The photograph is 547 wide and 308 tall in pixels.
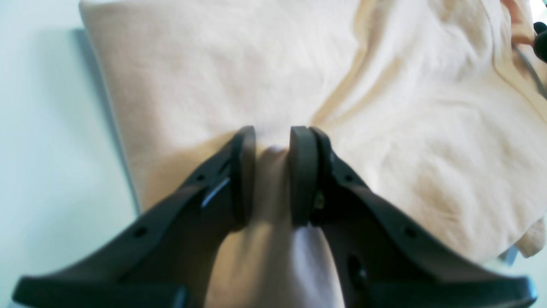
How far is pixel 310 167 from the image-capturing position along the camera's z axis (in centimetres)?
8.8

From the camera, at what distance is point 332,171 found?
8.6 centimetres

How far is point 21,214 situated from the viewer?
0.093 m

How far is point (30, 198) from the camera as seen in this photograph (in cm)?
9.5

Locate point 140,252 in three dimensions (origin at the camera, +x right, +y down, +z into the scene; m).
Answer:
(-0.031, 0.022, 0.052)

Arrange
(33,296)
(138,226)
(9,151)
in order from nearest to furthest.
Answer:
(33,296) → (138,226) → (9,151)

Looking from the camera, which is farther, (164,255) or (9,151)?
(9,151)

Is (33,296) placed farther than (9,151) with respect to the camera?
No

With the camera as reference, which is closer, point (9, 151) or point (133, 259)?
point (133, 259)

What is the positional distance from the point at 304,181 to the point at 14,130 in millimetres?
125

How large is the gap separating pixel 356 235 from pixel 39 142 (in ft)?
0.446

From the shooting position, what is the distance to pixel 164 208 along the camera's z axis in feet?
0.215

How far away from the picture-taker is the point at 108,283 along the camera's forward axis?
4.5 centimetres

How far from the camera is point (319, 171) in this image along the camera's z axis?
3.54 inches

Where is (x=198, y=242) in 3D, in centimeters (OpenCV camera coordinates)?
(-2.6, 2.8, 7.5)

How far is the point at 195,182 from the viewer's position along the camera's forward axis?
8.0cm

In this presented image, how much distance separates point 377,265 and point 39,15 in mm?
181

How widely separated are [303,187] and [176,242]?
4.7 centimetres

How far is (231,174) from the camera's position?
0.290 feet

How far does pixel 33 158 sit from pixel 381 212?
0.139 metres

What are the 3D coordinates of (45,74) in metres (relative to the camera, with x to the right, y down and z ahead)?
(-0.108, -0.038, 0.106)

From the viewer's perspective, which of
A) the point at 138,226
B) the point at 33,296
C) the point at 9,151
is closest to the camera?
the point at 33,296
